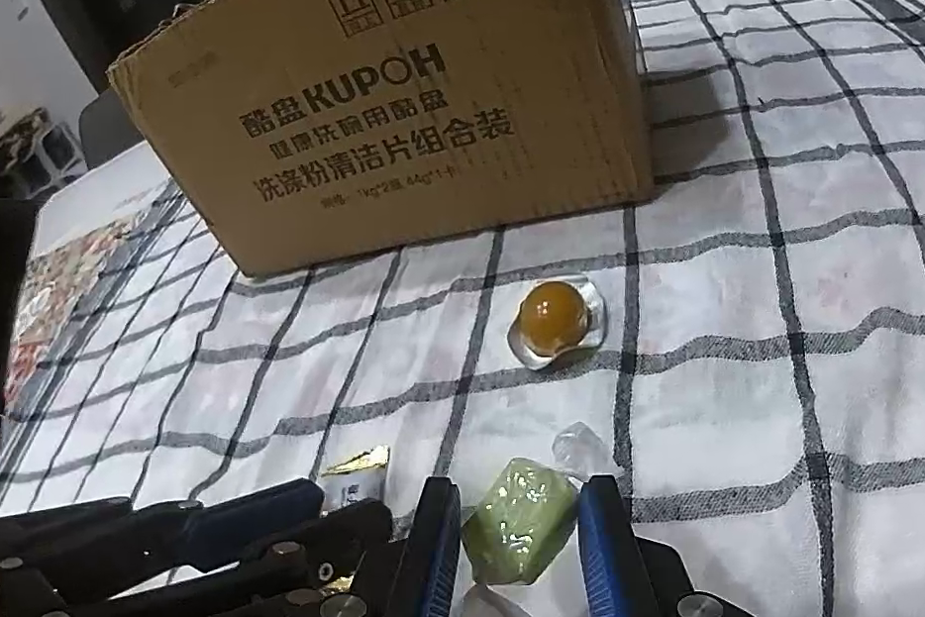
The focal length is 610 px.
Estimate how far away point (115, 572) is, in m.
0.132
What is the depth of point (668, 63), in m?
0.348
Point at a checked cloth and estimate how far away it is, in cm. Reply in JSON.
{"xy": [896, 378], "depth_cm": 16.1}
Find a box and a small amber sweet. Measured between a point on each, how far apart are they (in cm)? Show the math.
Box: at (429, 69), depth ≈ 22.0 cm
Small amber sweet: at (550, 320), depth ≈ 21.3 cm
Offset in the image plane ≈ 10.7 cm
Depth offset = 22.0 - 21.3 = 0.7 cm
Straight-line distance = sqrt(offset in the image plane^2 + depth offset^2) = sqrt(10.7^2 + 0.7^2) = 10.7 cm
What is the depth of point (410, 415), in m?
0.221
